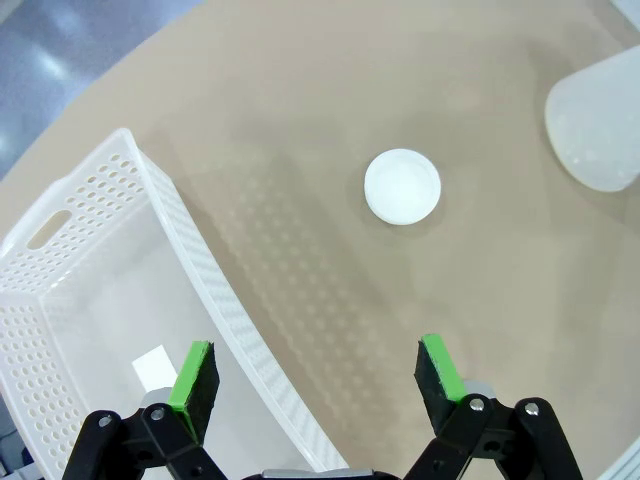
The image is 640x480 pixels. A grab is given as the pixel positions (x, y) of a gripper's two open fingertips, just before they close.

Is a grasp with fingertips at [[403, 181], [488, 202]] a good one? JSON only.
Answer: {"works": false, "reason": "finger_hits_object"}

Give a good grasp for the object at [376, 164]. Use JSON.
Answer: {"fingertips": [[353, 168], [449, 209]]}

